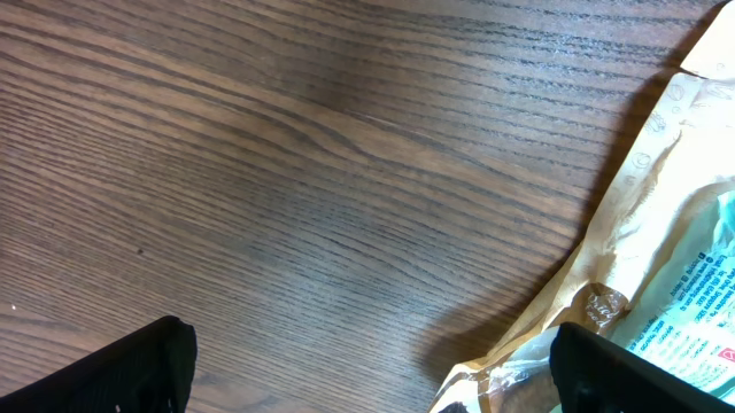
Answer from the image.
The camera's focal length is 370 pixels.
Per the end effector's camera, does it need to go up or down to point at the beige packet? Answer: Up
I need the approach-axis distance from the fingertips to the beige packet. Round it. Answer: About 5 cm
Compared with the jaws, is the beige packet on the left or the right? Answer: Right
